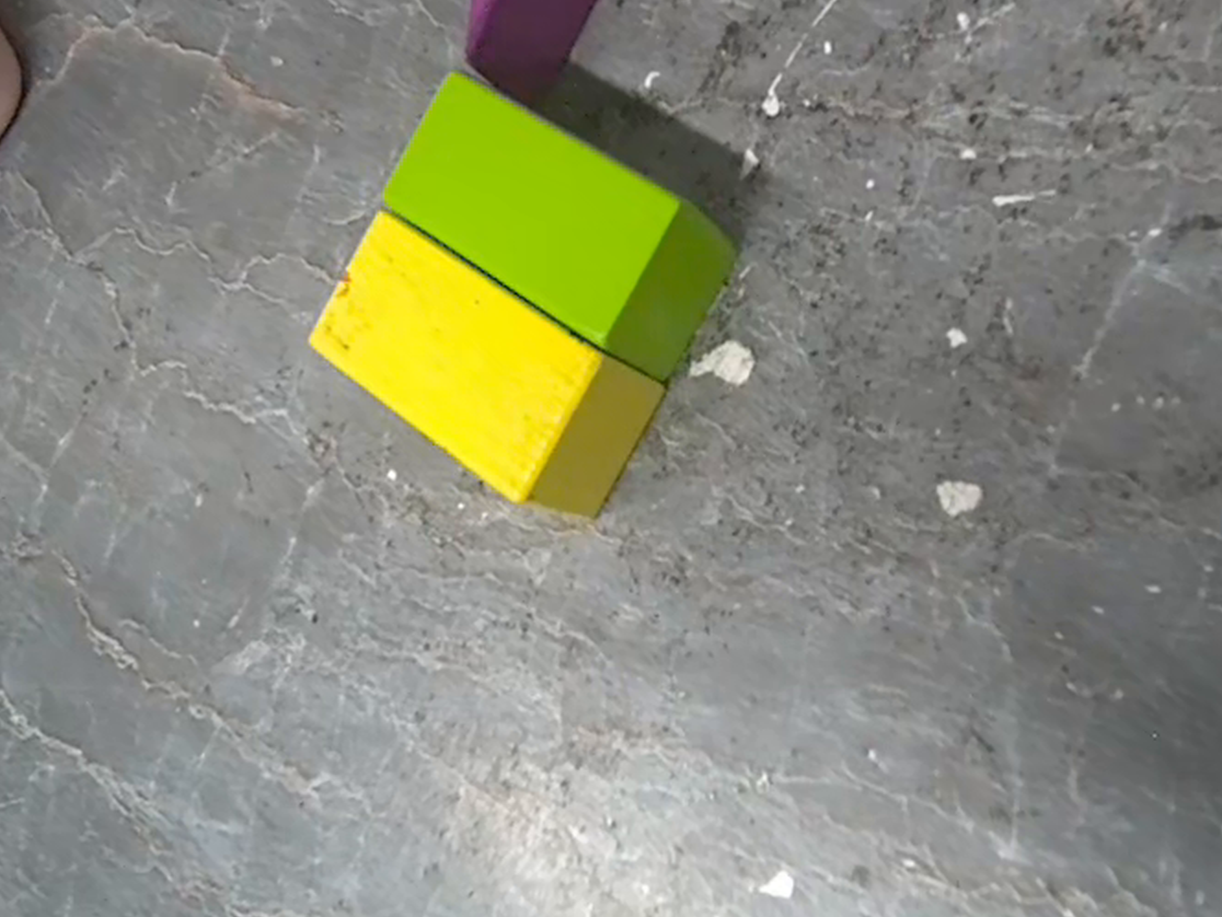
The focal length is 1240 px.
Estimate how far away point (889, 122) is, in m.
0.241
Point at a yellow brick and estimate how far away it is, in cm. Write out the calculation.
Pixel: (495, 382)
Endpoints: (339, 285), (623, 466)
Size in the image = √((623 − 339)² + (466 − 285)²) = 337 px
True size ≈ 6.5 cm
Depth = focal length × true size ÷ size in the image = 1240 × 6.5 ÷ 337 = 23.9 cm
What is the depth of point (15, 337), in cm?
31.4
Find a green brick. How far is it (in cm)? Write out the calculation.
Pixel: (507, 190)
Endpoints: (410, 140), (706, 312)
Size in the image = √((706 − 410)² + (312 − 140)²) = 342 px
True size ≈ 6.6 cm
Depth = focal length × true size ÷ size in the image = 1240 × 6.6 ÷ 342 = 23.9 cm
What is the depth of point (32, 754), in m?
0.286
